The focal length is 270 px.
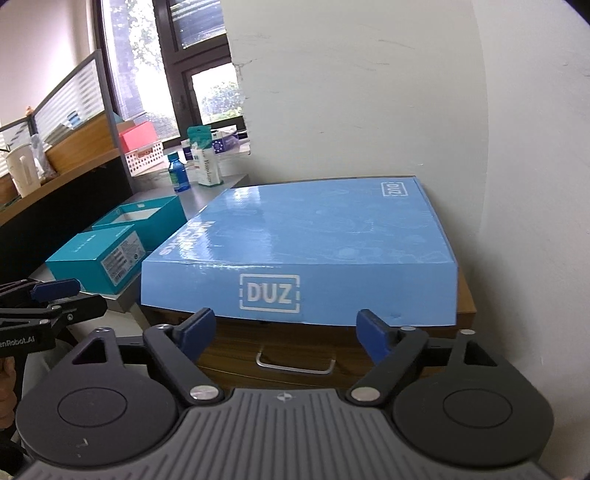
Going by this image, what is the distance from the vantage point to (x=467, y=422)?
4.0 cm

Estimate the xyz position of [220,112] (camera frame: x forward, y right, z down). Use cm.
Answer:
(151.3, -43.7, -84.4)

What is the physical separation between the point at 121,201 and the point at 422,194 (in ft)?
2.623

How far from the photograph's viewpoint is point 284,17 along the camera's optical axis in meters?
0.445

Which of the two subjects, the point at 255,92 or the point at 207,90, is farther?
the point at 207,90

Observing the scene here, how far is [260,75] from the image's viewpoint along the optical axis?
53.9 centimetres

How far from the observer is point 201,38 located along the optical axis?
1.226 meters

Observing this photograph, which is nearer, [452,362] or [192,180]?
[452,362]

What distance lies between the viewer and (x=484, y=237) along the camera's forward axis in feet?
1.854

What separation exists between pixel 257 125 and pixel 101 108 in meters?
0.519

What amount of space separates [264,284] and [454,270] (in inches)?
6.66

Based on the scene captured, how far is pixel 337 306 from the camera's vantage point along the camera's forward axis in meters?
0.228

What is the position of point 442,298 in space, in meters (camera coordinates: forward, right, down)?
(0.203, 0.128, 0.042)

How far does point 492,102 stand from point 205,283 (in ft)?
2.103

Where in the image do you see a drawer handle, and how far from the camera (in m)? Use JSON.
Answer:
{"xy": [295, 364], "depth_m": 0.314}

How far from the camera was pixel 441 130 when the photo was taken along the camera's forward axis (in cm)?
50.3

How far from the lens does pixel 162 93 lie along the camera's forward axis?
1.508 metres

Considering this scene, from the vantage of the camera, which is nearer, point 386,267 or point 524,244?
point 386,267
